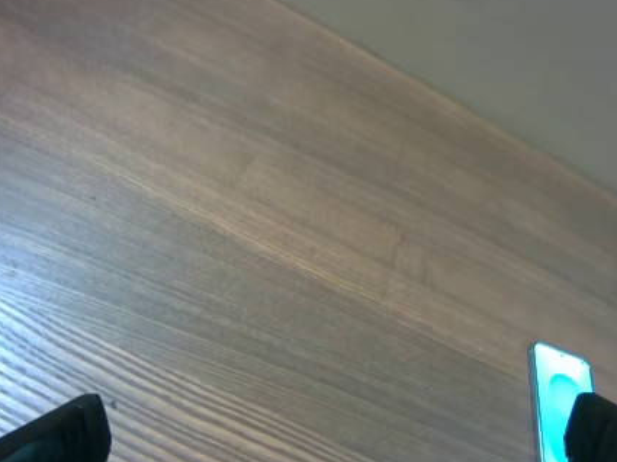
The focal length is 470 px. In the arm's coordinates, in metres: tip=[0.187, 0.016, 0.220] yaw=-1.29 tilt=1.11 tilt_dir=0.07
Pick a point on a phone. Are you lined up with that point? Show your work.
Phone: at (561, 369)
Going straight down, the gripper lands: below the image
Error right in the image ≈ 0.327 m
Error up in the image ≈ 0.141 m
Image right, in the arm's axes = (cos(yaw), sin(yaw)) = (cos(-1.29), sin(-1.29)) = (0.277, -0.961)
Image up, in the arm's axes = (-sin(yaw), cos(yaw)) = (0.961, 0.277)
Move = error right × image right + error up × image up = 0.327 × (0.277, -0.961) + 0.141 × (0.961, 0.277) = (0.226, -0.275) m
Target = tip + move = (0.187, 0.016) + (0.226, -0.275) = (0.413, -0.259) m
Distance to move = √(0.226² + (-0.275)²) = 0.356 m
Lined up (within 0.02 m)? 0.356 ≥ 0.02, so no
